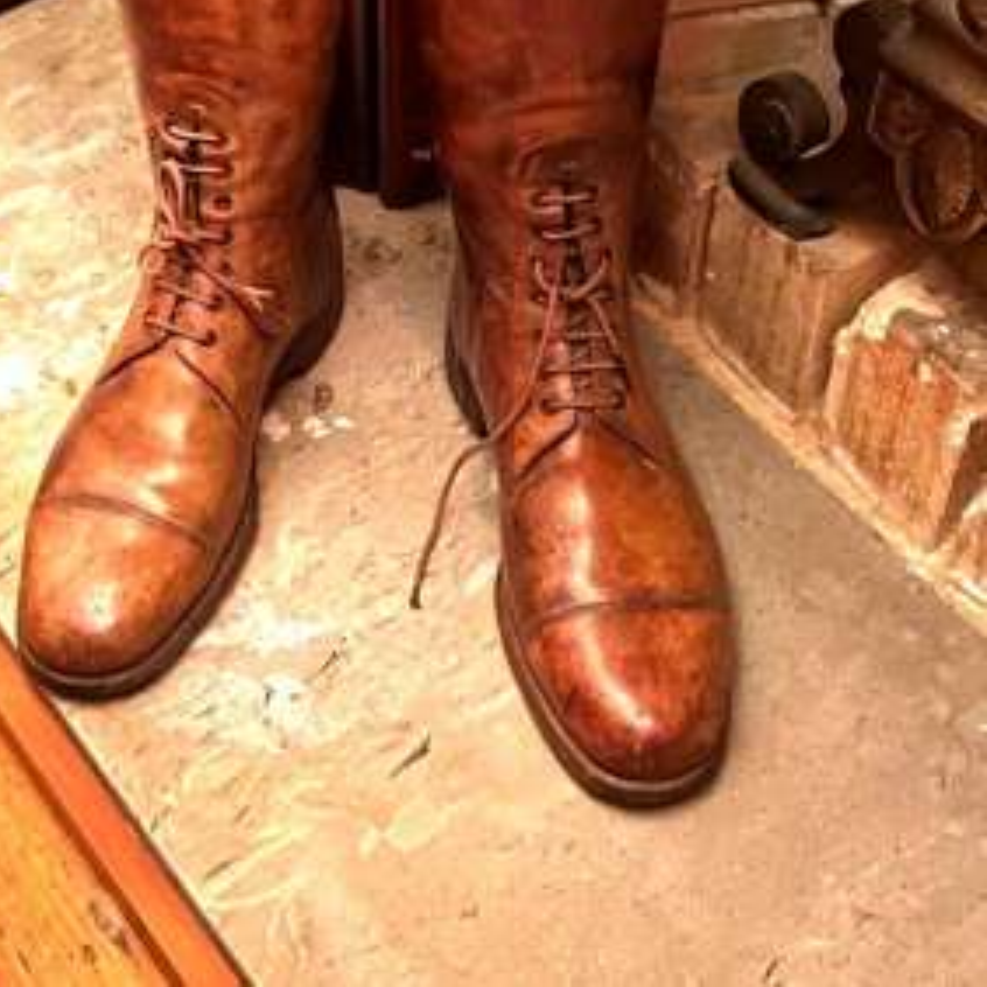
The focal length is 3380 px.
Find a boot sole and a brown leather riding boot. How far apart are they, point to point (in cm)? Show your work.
Boot sole: at (533, 691), depth ≈ 138.6 cm
Brown leather riding boot: at (554, 26), depth ≈ 137.6 cm
Offset across the image ≈ 27.2 cm
Depth offset = 138.6 - 137.6 = 1.0 cm
Straight-line distance = √(offset across the image² + depth offset²) = √(27.2² + 1.0²) = 27.2 cm
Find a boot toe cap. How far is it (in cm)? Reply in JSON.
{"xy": [638, 691], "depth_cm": 134.8}
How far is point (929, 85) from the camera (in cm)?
136.5
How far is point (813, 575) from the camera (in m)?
1.45
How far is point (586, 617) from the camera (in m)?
1.37
